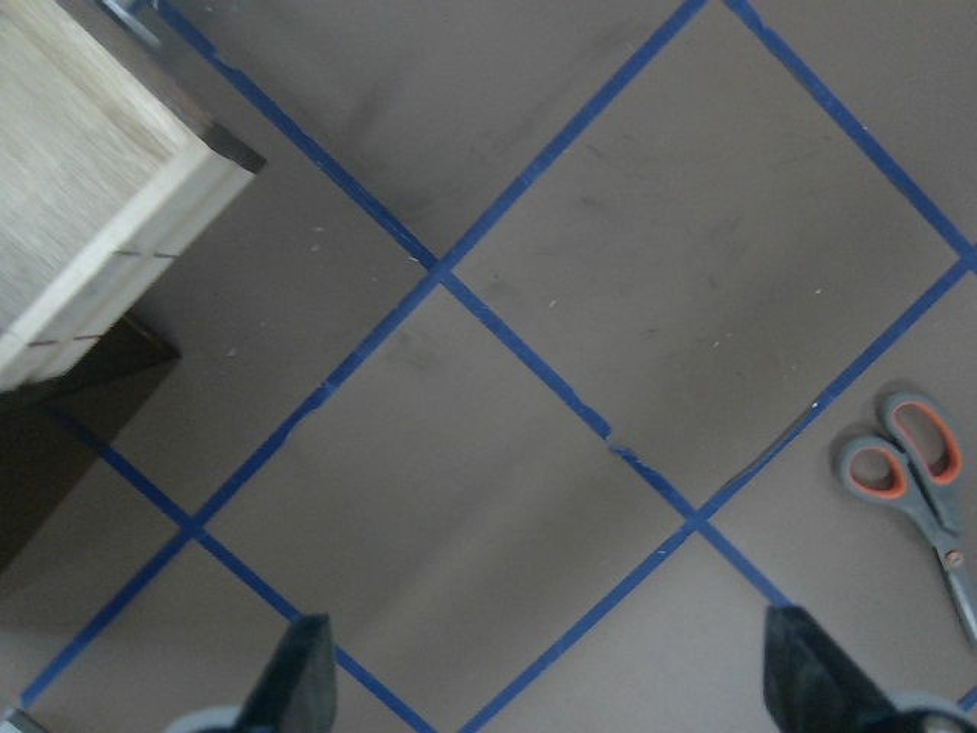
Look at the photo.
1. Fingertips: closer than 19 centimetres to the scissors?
No
